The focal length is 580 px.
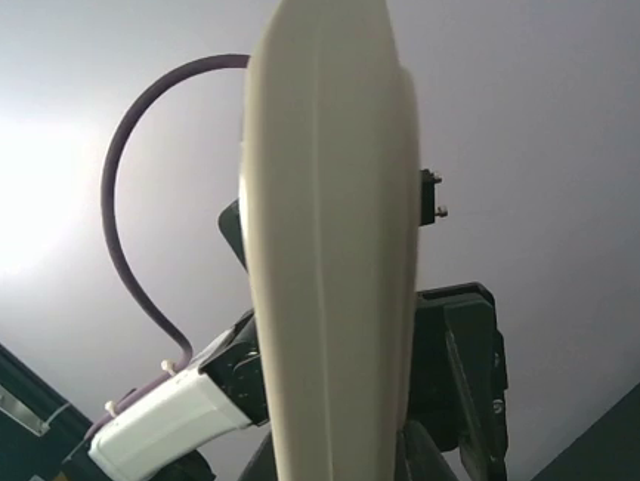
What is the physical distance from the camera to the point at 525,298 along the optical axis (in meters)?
0.757

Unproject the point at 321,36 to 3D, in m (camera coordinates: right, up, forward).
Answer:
(0.000, 0.019, 0.054)

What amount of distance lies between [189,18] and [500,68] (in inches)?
15.35

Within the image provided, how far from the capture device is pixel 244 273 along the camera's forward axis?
2.559ft

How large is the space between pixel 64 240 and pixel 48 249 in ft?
0.092

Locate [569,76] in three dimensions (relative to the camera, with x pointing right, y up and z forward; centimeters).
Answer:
(30.7, 20.2, 70.9)

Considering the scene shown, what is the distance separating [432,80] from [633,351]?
0.443 metres

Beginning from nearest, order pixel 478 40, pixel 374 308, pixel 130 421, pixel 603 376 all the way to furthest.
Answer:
pixel 374 308
pixel 130 421
pixel 478 40
pixel 603 376

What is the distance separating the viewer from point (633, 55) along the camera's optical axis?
70.0 cm

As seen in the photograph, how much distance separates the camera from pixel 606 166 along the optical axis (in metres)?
0.722

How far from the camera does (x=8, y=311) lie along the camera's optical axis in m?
0.822

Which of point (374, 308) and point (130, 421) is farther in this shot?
point (130, 421)

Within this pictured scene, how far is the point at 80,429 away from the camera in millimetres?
840

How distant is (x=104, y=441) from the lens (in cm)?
45.6

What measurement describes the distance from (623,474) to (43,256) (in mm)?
775

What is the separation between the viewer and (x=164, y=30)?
0.731 m

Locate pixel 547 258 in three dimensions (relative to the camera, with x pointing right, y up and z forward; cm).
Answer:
(29.5, -2.3, 74.6)

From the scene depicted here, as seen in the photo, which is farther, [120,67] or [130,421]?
[120,67]

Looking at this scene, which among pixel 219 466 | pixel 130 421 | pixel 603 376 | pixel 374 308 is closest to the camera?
pixel 374 308

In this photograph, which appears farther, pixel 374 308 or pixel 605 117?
pixel 605 117

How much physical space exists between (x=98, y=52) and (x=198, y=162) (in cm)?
18.7

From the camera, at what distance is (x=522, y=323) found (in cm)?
76.2

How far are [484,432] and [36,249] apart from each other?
755mm
